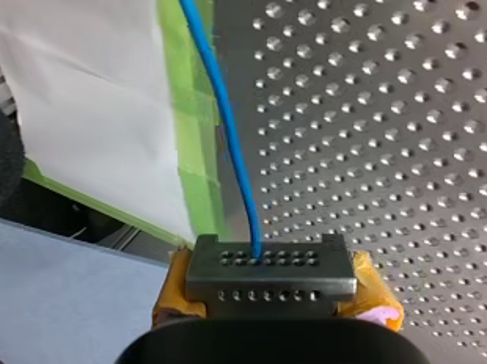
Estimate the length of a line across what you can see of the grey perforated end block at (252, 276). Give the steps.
Actual size ~ 4.0 cm
Edge pixels: (187, 276), (354, 276)
Size in pixels = 354 - 187 = 167 px
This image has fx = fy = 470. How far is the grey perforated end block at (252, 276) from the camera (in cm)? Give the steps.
Depth = focal length * actual size / size in pixels = 470 * 4.0 / 167 = 11.3 cm
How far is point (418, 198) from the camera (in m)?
0.31
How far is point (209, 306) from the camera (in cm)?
11.7
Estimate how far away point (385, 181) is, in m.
0.31
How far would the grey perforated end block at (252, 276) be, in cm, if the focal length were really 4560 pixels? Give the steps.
Depth = focal length * actual size / size in pixels = 4560 * 4.0 / 167 = 109.2 cm
